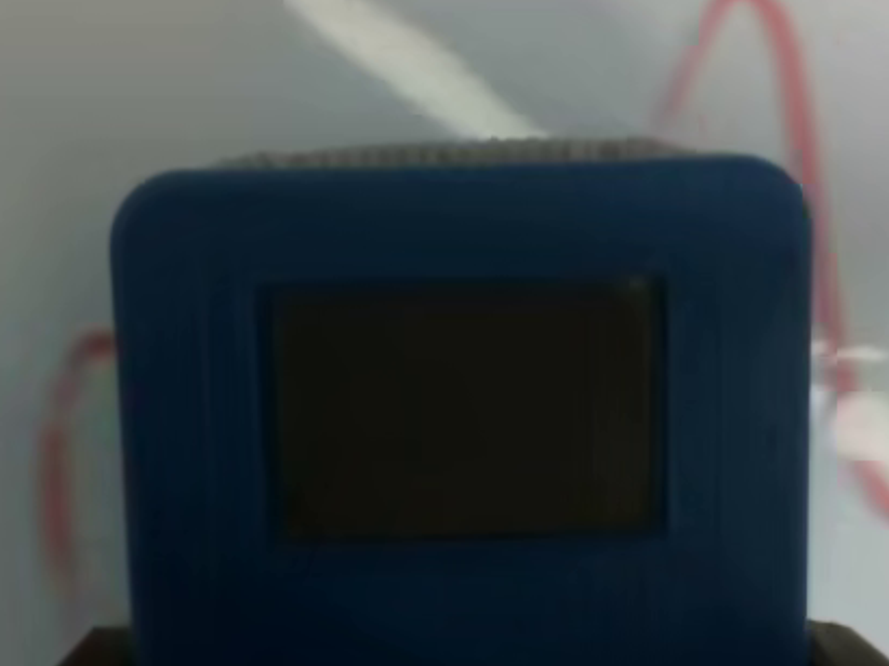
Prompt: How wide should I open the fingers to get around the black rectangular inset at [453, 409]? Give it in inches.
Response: 0.7 in or so.

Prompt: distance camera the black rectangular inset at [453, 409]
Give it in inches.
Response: 3.8 in.

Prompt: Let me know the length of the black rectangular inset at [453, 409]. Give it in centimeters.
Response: Looks like 2.9 cm.

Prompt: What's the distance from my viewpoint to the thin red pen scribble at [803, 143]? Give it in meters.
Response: Estimated at 0.134 m.

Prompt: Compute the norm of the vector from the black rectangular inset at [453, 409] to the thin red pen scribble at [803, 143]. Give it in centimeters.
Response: Best guess: 5.9 cm.

